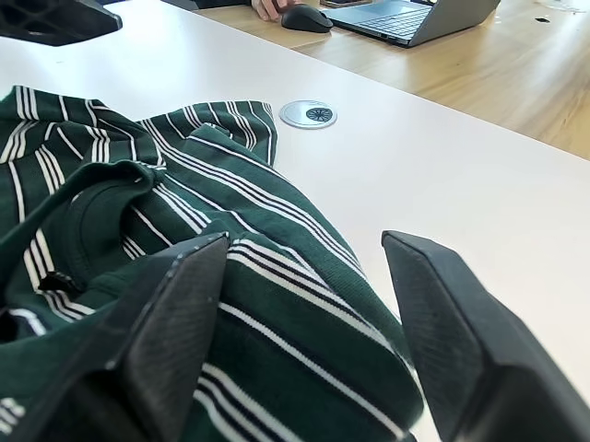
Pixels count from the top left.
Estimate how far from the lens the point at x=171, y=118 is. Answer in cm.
Around 23.7 cm
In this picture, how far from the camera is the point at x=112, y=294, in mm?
Around 105 mm
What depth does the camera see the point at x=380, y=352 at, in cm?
Around 8.3 cm
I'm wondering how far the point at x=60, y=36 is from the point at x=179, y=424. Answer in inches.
Around 7.8 in
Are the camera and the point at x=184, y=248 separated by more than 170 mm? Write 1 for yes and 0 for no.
0
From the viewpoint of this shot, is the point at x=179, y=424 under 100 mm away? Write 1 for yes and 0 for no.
1
